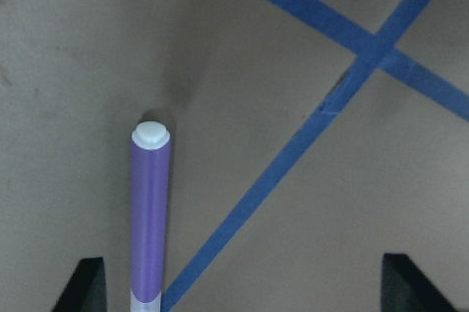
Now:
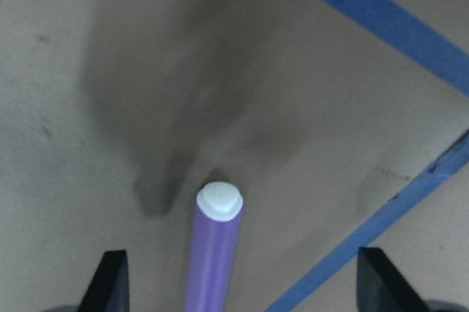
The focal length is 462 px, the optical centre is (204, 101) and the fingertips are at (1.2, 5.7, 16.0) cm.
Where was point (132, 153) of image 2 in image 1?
[78, 97]
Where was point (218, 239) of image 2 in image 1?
[151, 166]
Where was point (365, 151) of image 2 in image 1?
[266, 93]
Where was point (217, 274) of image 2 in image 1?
[154, 200]
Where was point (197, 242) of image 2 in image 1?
[135, 171]
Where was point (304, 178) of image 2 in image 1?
[220, 117]
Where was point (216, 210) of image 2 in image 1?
[147, 141]
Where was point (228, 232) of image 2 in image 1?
[158, 160]
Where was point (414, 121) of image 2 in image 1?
[301, 66]
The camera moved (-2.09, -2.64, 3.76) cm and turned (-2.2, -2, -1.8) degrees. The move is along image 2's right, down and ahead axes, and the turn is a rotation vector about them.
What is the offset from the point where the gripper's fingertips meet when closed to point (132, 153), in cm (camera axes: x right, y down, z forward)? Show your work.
Match in image 1: (78, 97)
Lens distortion: small
With the camera's turn undone = (78, 97) rotated by (2.2, 2, 1.8) degrees = (95, 76)
Disparity in y = 76 - 153 = -77 px
Pixels from centre = 76 - 101 = -25 px
Depth = (focal length * move down - pixels from centre * move ahead) / disparity = (462 * (-2.64) - (-25) * 3.76) / (-77) = (-1219.68 - (-94)) / (-77) = -1125.68 / (-77) = 14.6 cm
Right of the camera = (x - centre x) * depth / focal length = (132 - 204) * 14.6 / 462 = -2.3 cm
Down from the camera = (y - centre y) * depth / focal length = (153 - 101) * 14.6 / 462 = 1.6 cm
From the fingertips = (right, down, depth) - fingertips = (-2.3, 1.6, 14.6) - (1.2, 5.7, 16.0) = (-3.5, -4.1, -1.4) cm
If I closed now, would that point be between the fingertips? no
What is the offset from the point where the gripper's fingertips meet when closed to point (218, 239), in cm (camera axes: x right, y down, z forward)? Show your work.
Match in image 1: (151, 166)
Lens distortion: small
With the camera's turn undone = (151, 166) rotated by (2.2, 2, 1.8) degrees = (166, 146)
Disparity in y = 146 - 239 = -93 px
Pixels from centre = 146 - 101 = 45 px
Depth = (focal length * move down - pixels from centre * move ahead) / disparity = (462 * (-2.64) - 45 * 3.76) / (-93) = (-1219.68 - 169.2) / (-93) = -1388.88 / (-93) = 14.9 cm
Right of the camera = (x - centre x) * depth / focal length = (218 - 204) * 14.9 / 462 = 0.5 cm
Down from the camera = (y - centre y) * depth / focal length = (239 - 101) * 14.9 / 462 = 4.5 cm
From the fingertips = (right, down, depth) - fingertips = (0.5, 4.5, 14.9) - (1.2, 5.7, 16.0) = (-0.7, -1.2, -1.1) cm
If I closed now, would that point be between the fingertips? maybe
